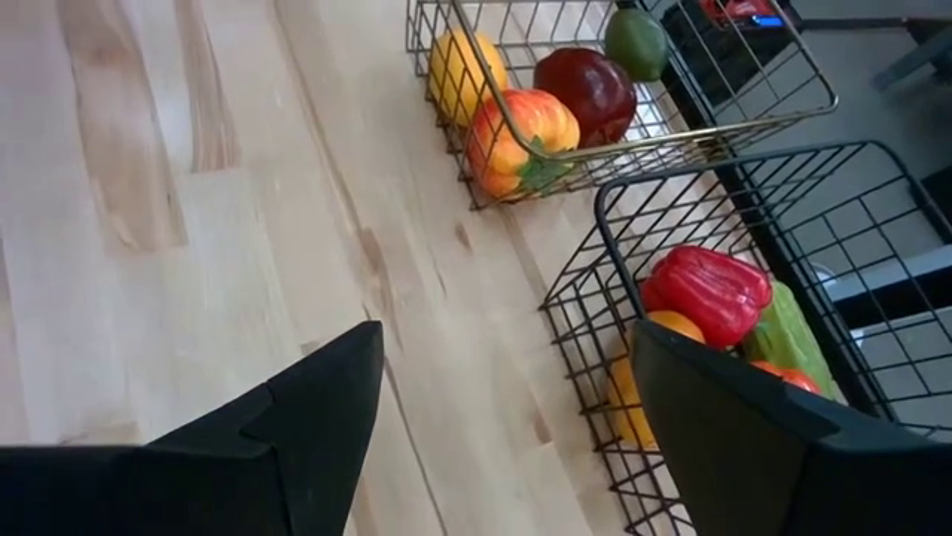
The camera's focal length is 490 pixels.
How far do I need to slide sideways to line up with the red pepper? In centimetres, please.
Right: 14.7 cm.

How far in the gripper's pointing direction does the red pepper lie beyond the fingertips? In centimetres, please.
About 21.0 cm.

